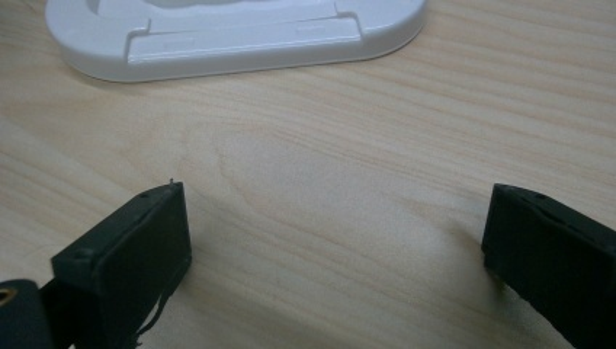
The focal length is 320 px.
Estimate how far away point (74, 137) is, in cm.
11.7
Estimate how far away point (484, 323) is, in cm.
8.8
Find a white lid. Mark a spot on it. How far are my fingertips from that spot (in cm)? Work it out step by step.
Where the fingertips would meet: pixel (332, 192), depth ≈ 11.2 cm
White lid: pixel (233, 37), depth ≈ 12.8 cm
Ahead = object depth − fingertip depth = 12.8 − 11.2 = 1.6 cm
Right of the fingertips ≈ -3.9 cm
Down from the fingertips ≈ -6.2 cm
Straight-line distance = √(ahead² + right² + down²) = √(1.6² + (-3.9)² + (-6.2)²) = 7.5 cm
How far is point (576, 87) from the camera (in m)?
0.127
